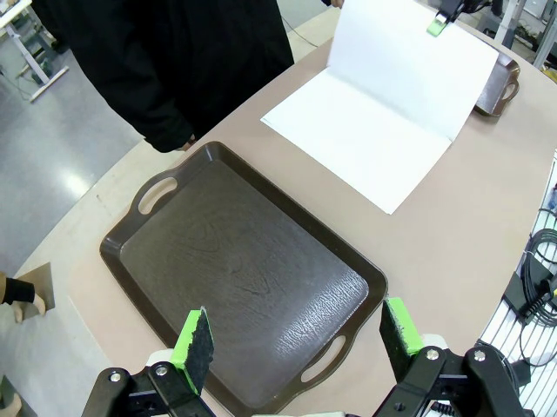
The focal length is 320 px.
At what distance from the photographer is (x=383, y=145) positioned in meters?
0.537

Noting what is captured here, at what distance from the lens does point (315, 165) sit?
1.746 feet

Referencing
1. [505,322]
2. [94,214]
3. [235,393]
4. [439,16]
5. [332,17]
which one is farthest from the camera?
[332,17]

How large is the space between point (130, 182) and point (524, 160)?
1.742 meters

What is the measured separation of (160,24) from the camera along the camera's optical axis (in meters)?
0.467

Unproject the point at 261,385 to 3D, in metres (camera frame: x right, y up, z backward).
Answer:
(-0.021, -0.242, -0.391)

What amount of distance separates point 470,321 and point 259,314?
1.059ft

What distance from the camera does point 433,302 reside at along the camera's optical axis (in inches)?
16.42

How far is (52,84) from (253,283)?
308.2 centimetres

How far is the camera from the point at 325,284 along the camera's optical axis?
0.443 m

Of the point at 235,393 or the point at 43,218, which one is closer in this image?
the point at 235,393

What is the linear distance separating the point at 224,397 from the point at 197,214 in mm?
291

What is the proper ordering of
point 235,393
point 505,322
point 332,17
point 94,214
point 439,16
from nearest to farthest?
1. point 235,393
2. point 439,16
3. point 505,322
4. point 94,214
5. point 332,17

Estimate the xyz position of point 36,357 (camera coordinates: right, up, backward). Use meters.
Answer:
(-1.374, -0.836, -1.271)

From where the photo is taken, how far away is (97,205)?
1.597m

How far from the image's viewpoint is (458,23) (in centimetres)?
69.0

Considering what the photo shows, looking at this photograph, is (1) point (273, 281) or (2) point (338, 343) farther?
(1) point (273, 281)

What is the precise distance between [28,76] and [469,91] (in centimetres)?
391.8

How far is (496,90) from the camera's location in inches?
22.53

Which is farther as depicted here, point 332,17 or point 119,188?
point 332,17

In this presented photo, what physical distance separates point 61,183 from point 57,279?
659 millimetres

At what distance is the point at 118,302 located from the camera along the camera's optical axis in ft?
1.519

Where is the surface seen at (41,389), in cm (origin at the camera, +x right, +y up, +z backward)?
(-132.7, -100.7, -119.6)
